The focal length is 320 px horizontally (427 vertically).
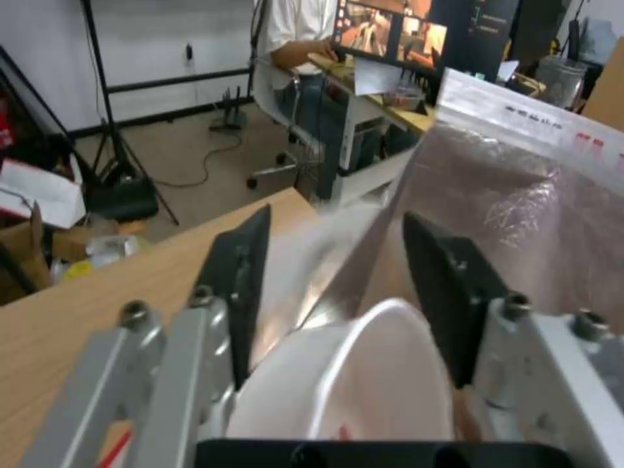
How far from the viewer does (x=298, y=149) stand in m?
2.53

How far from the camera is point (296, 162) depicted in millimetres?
2326

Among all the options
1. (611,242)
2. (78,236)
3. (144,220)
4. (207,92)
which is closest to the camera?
(611,242)

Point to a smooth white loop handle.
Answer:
(351,370)

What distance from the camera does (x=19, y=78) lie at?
192.9 centimetres

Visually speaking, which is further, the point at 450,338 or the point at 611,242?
the point at 611,242

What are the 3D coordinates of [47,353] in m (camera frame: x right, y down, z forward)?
(-0.358, 0.121, 0.423)

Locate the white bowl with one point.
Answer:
[364, 384]

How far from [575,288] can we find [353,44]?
1.08 metres

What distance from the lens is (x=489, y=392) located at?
8.6 cm

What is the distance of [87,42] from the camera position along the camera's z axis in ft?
7.02

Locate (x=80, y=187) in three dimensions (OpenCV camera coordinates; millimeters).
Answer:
(-1139, -175, 1543)

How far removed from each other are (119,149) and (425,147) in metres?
2.05

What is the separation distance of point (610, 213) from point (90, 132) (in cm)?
291.9

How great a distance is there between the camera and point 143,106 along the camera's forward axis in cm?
253.1

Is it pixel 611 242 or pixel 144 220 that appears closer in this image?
pixel 611 242

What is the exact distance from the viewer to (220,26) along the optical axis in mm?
2636

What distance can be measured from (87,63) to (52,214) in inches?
49.19

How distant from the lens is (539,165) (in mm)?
259
